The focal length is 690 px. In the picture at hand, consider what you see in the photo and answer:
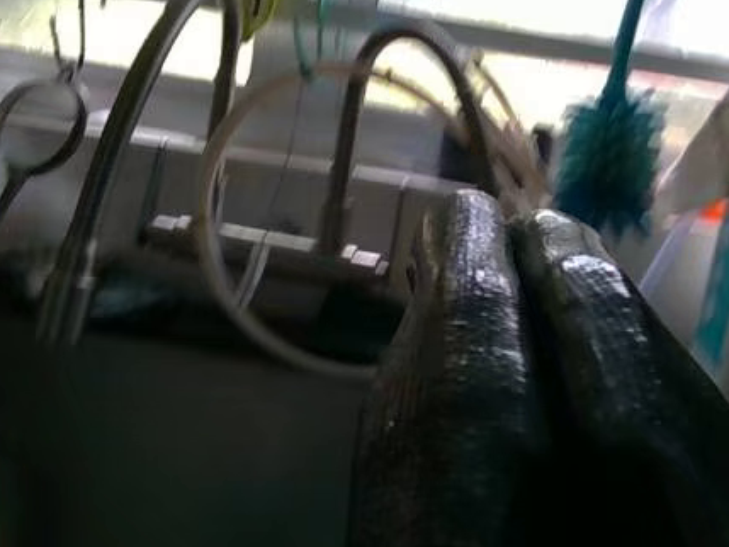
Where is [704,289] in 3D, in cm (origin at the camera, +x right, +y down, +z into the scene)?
(25.4, 1.2, 48.8)

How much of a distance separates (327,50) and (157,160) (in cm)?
16.0

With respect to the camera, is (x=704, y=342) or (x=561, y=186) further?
(x=704, y=342)

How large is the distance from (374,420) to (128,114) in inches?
13.02

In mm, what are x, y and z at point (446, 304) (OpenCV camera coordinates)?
(8, 3, 67)

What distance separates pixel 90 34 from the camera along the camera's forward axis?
0.583 metres

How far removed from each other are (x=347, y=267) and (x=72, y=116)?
0.256m

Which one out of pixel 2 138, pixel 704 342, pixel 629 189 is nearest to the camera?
pixel 629 189

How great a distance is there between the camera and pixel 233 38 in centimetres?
48.1

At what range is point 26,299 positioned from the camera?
526 mm

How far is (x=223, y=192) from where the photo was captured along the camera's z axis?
545mm

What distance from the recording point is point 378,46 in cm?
47.4

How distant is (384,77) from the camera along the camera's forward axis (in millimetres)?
476

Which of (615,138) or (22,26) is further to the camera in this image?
(22,26)

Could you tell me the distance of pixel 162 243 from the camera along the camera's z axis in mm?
517

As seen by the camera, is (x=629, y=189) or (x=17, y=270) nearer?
(x=629, y=189)

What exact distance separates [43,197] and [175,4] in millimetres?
244

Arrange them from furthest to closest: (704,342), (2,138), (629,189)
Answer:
(2,138) → (704,342) → (629,189)

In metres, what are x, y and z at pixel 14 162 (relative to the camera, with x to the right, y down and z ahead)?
(-0.273, -0.088, 0.545)

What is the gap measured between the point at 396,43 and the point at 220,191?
6.69 inches

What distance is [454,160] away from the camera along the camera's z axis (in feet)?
1.852

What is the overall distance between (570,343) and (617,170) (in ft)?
1.074

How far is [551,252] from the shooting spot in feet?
0.252
